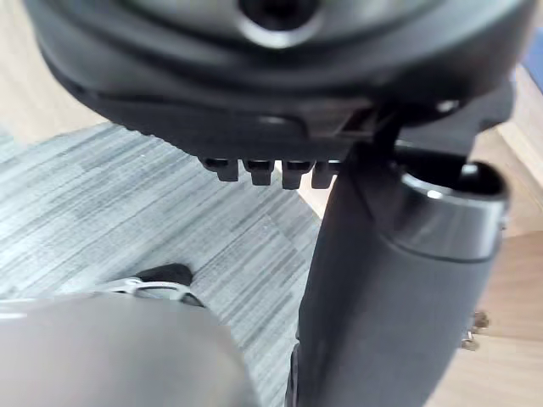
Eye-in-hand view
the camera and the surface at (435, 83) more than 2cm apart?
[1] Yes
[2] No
1
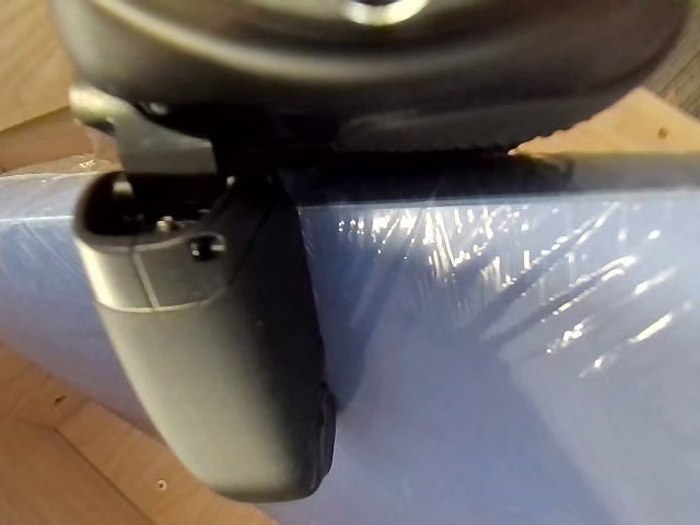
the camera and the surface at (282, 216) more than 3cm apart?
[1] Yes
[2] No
1
